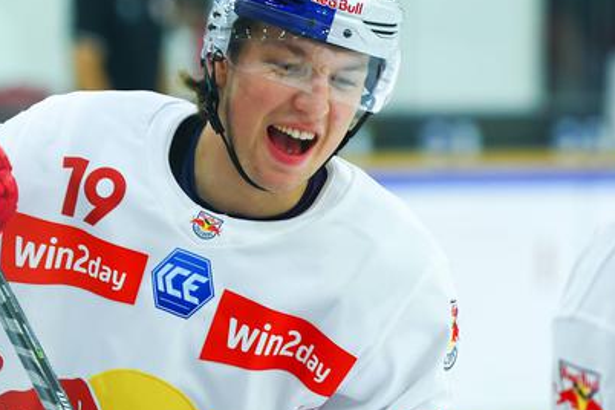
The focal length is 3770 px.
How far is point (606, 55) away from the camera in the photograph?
1737 centimetres

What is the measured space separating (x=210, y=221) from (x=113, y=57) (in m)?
7.99

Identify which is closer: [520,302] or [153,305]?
[153,305]

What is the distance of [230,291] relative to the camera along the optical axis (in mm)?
4246

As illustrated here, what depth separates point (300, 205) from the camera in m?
4.35

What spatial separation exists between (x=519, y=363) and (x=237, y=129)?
22.9 feet

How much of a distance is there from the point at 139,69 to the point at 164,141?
7873 mm

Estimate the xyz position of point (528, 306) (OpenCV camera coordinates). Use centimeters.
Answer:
(65, 30, 1114)

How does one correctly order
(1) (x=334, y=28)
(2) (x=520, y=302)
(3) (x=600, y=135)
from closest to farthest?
(1) (x=334, y=28) → (2) (x=520, y=302) → (3) (x=600, y=135)

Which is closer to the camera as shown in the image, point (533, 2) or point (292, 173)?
point (292, 173)

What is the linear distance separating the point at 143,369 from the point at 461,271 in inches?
267

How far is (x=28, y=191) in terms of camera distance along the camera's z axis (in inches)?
173

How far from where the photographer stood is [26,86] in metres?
15.2

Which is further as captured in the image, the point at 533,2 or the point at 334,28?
the point at 533,2

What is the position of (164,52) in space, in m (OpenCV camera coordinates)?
(-0.48, -0.51, 12.56)

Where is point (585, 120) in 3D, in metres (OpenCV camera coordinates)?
(1.24, -0.38, 16.84)

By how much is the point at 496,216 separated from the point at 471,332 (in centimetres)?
41

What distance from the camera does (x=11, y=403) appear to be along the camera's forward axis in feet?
14.4

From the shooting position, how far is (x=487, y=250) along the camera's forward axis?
11.1 meters

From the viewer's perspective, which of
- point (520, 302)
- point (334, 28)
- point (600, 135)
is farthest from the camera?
point (600, 135)

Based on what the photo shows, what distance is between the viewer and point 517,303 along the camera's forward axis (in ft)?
36.4

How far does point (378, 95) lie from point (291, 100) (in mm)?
178

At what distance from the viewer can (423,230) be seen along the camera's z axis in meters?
4.44
